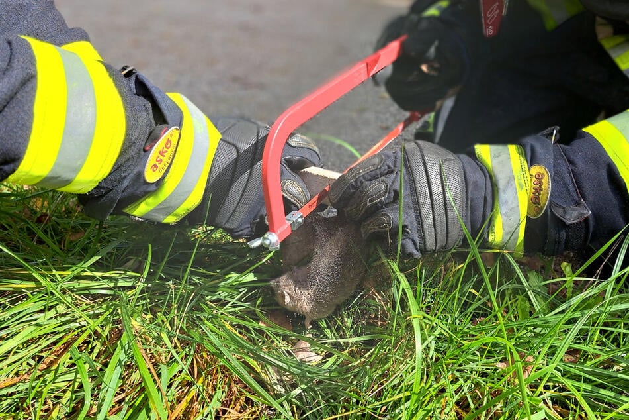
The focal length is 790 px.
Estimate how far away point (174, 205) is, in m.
0.856
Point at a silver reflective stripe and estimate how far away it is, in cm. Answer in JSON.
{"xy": [74, 124], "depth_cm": 73.7}
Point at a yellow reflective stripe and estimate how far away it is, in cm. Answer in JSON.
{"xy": [71, 122], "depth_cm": 73.5}
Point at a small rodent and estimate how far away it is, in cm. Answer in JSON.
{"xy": [321, 266], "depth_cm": 88.0}
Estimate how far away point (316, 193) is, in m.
0.899
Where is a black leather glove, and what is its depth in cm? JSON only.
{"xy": [415, 197], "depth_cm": 84.7}
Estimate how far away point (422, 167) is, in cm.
85.3
